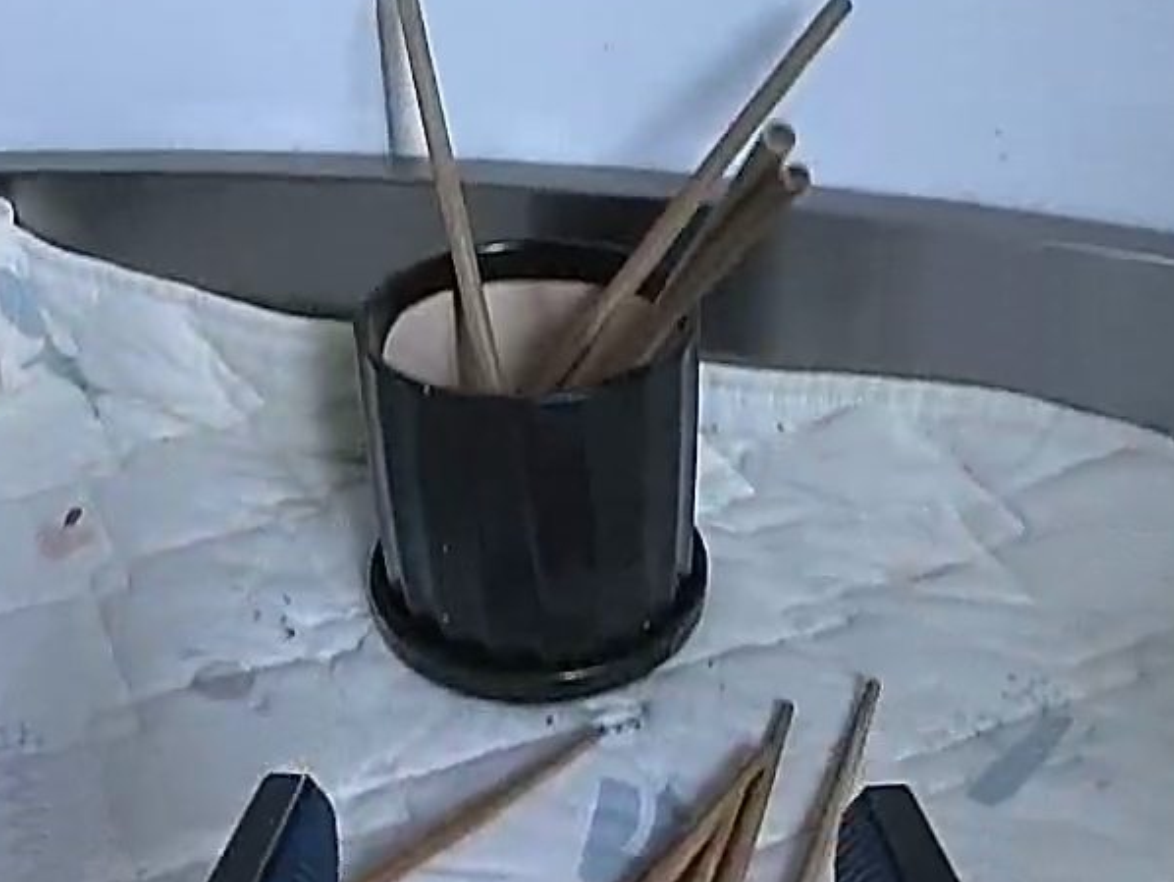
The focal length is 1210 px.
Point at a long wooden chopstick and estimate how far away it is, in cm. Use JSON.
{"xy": [772, 89], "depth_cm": 36.5}
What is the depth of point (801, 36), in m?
0.36
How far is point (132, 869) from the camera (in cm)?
32.0
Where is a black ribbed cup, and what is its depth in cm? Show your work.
Position in the image: (544, 568)
Endpoints: (373, 482), (693, 470)
Span in the image = √((693 - 373)² + (482 - 470)²) = 320 px
Real span ≈ 9.8 cm
Distance from the camera = focal length · real span / span in the image = 1210 · 9.8 / 320 = 37.1 cm
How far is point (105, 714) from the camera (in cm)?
37.2
